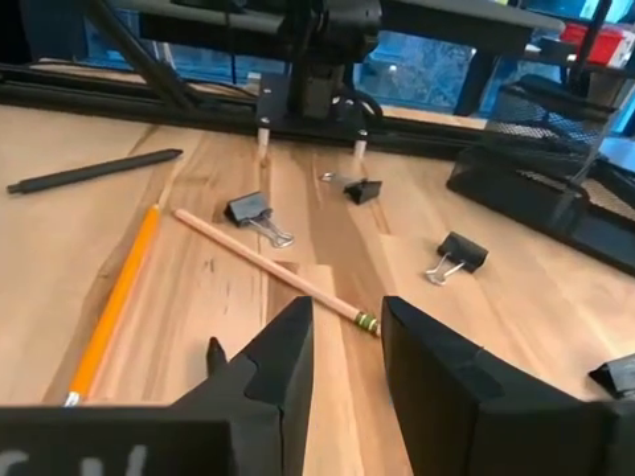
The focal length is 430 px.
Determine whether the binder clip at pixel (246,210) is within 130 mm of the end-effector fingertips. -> No.
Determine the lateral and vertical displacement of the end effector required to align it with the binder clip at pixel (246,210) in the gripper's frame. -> Left: 0.061 m; down: 0.039 m.
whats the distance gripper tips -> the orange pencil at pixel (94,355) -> About 0.157 m.
